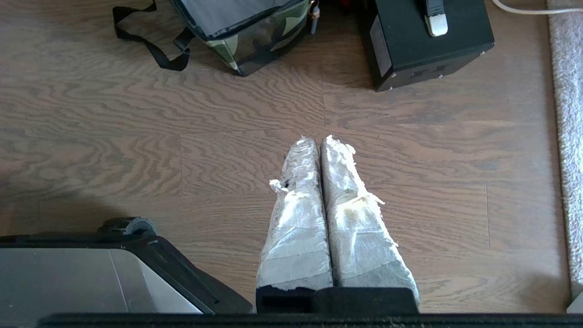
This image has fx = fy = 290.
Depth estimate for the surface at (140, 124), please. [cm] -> It's about 61.6cm away.
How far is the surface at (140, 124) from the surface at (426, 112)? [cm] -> Around 59.2cm, point to point.
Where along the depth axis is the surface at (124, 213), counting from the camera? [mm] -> 611mm or so.
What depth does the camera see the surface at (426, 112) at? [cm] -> I'd say 58.8cm.
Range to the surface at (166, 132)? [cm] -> Looks like 61.3cm.
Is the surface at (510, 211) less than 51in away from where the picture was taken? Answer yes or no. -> yes
